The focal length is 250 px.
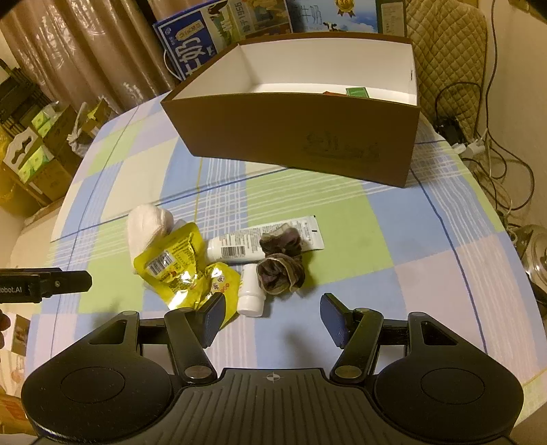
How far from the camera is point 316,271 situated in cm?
25.8

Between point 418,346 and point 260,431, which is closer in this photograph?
point 260,431

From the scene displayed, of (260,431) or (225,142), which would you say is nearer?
(260,431)

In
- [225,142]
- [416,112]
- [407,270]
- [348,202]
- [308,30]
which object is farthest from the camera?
[308,30]

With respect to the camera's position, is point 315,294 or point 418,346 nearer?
point 418,346

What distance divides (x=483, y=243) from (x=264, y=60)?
499 mm

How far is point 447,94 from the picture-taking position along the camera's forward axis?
1.881 feet

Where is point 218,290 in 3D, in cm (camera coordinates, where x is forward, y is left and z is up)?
(24.9, 5.4, -5.4)

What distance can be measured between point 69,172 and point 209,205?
1155mm

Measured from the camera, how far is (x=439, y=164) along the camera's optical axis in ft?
0.942

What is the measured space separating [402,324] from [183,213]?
0.328 metres

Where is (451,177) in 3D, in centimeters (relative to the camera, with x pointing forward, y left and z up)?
(27.2, -23.7, 7.9)

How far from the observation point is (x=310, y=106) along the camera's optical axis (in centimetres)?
23.9

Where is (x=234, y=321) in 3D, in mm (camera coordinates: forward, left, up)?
(250, 39, -86)

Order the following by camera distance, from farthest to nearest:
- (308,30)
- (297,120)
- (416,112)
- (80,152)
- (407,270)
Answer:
(80,152), (308,30), (297,120), (407,270), (416,112)

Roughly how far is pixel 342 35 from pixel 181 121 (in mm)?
309

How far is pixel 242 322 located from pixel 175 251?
99mm

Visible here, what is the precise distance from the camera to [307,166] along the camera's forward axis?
328 millimetres

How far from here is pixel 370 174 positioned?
0.290 m

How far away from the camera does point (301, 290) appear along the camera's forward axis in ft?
0.826

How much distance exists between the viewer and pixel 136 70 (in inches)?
48.33

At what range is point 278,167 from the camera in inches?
13.78

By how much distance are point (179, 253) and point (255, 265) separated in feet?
0.258
